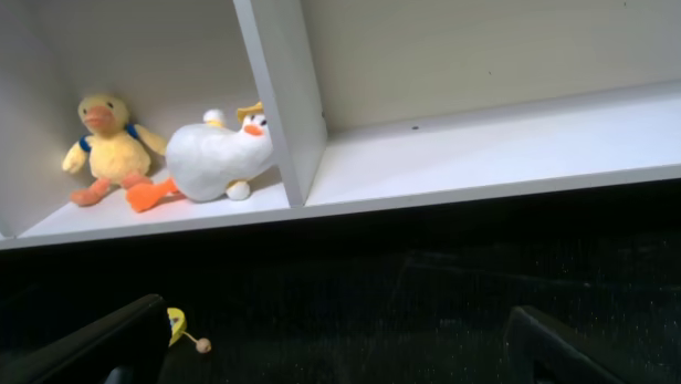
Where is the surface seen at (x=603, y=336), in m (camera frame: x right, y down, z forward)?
(0.187, 0.103, 0.255)

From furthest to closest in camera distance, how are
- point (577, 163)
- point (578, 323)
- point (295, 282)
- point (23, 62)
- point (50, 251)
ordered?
1. point (50, 251)
2. point (23, 62)
3. point (295, 282)
4. point (577, 163)
5. point (578, 323)

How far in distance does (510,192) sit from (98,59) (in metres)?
0.497

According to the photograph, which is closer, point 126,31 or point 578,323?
point 578,323

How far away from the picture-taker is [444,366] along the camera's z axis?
258 mm

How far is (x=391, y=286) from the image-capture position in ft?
1.108

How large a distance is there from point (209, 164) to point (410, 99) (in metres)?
0.270

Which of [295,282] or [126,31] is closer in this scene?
[295,282]

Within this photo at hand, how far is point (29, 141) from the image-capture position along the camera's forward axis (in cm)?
40.2

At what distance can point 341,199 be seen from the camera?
31.8 cm

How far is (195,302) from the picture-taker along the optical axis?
372 millimetres

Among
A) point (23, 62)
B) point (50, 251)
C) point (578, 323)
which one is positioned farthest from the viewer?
point (50, 251)

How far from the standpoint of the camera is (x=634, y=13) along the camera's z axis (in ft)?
1.353

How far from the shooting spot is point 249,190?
1.180 ft

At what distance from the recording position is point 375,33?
43.8cm

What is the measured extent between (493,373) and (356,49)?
0.371m

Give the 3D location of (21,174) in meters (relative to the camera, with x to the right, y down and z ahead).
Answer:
(-0.344, -0.019, 0.389)

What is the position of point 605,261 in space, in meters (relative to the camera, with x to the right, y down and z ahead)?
(0.232, 0.061, 0.314)

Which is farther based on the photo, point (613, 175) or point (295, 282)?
point (295, 282)

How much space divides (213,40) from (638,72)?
20.43 inches

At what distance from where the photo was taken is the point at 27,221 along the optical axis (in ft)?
1.272

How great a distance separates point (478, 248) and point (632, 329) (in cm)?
13.4

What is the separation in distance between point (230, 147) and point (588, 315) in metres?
0.328
